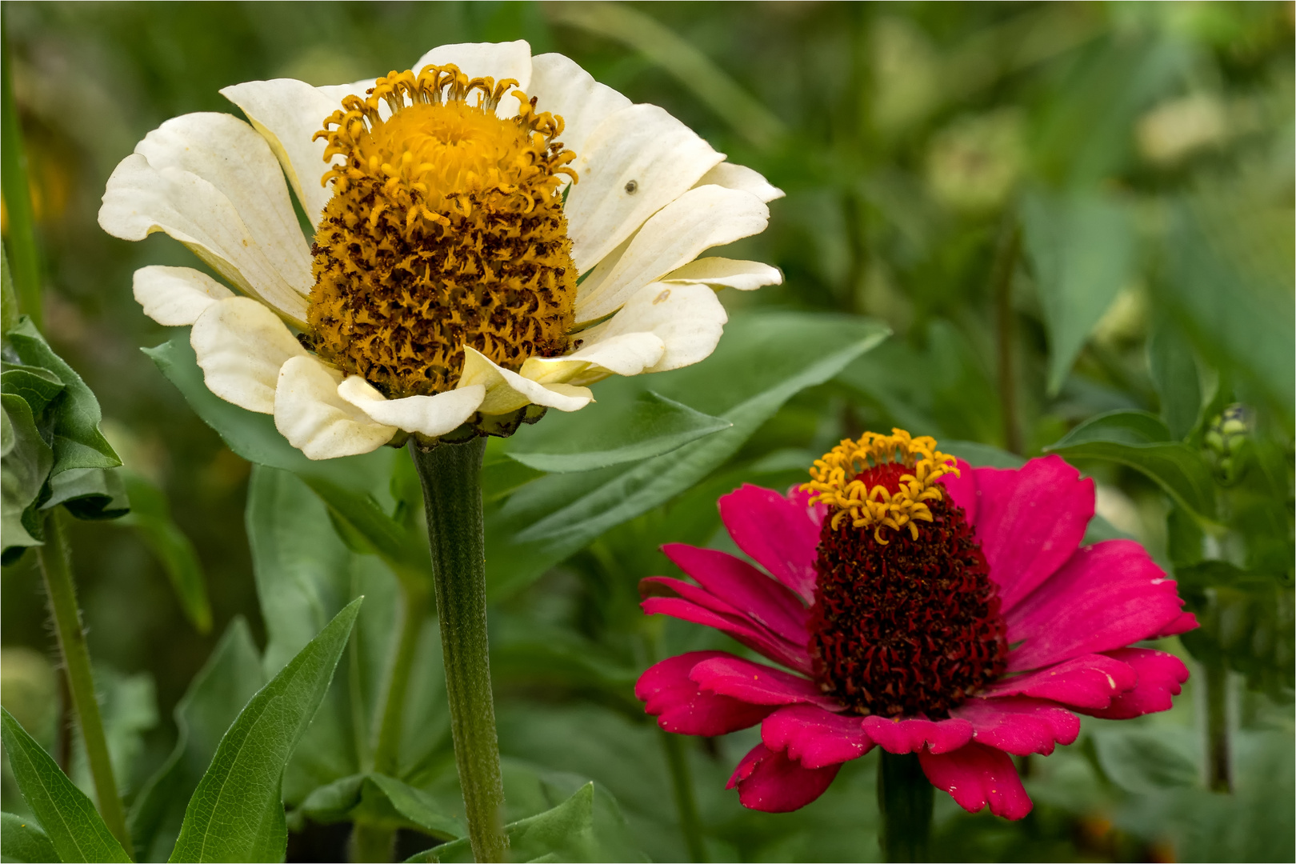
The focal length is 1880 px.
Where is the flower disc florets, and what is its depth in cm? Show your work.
Pixel: (441, 234)
Opposite edges: (418, 394), (462, 73)
Size in pixels = sqrt((462 - 418)^2 + (394 - 73)^2) = 324 px
Actual size ≈ 2.9 cm
Depth = focal length * actual size / size in pixels = 1880 * 2.9 / 324 = 16.8 cm
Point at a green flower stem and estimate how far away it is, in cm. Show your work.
Pixel: (81, 673)
Opposite edges: (47, 517), (122, 846)
Size in pixels = sqrt((122 - 47)^2 + (846 - 517)^2) = 337 px
Actual size ≈ 3.4 cm
Depth = focal length * actual size / size in pixels = 1880 * 3.4 / 337 = 19.0 cm
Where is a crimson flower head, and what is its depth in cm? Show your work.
Pixel: (915, 623)
Opposite edges: (643, 674), (1191, 615)
Size in pixels = sqrt((1191 - 643)^2 + (674 - 615)^2) = 551 px
Actual size ≈ 5.3 cm
Depth = focal length * actual size / size in pixels = 1880 * 5.3 / 551 = 18.1 cm
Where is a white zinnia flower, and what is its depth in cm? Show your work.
Pixel: (436, 244)
Opposite edges: (104, 228), (762, 228)
Size in pixels = 762 - 104 = 658 px
Actual size ≈ 5.8 cm
Depth = focal length * actual size / size in pixels = 1880 * 5.8 / 658 = 16.6 cm
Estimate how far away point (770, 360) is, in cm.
21.5
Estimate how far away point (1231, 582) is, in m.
0.200
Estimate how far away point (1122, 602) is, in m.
0.178
